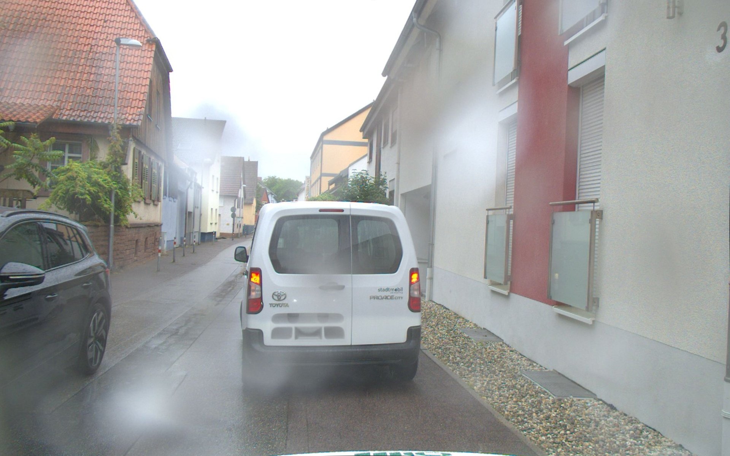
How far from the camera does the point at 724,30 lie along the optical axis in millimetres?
4363

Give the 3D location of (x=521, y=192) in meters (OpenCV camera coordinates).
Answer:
(2.05, -0.42, 8.35)

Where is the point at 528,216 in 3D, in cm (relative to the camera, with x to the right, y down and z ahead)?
(207, -10, 805)

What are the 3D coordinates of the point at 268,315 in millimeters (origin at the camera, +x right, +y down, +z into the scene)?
(-946, 800, 5645)

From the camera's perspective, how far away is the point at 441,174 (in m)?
13.6

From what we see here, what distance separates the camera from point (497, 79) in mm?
9491

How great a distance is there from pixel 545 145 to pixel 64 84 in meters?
16.9

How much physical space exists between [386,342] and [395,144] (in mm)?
16174

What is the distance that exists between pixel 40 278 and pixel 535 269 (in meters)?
5.53

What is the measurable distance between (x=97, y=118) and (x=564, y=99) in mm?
15690

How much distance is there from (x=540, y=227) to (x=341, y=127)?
47.6 m

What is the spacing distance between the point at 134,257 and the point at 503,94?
1512cm

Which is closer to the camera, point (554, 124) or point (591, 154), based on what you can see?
point (591, 154)

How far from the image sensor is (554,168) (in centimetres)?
728

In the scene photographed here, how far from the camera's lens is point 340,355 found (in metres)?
5.62

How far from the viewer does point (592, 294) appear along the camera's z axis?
649cm

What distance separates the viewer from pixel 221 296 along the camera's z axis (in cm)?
551

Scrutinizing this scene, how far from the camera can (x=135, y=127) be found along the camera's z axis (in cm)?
1850

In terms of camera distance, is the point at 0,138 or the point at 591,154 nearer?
the point at 591,154

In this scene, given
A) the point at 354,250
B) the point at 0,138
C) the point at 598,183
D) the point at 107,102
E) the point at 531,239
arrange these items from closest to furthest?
the point at 354,250
the point at 598,183
the point at 531,239
the point at 0,138
the point at 107,102

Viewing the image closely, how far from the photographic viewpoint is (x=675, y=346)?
4.79 meters

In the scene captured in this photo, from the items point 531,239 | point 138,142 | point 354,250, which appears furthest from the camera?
point 138,142

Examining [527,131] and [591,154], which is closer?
[591,154]
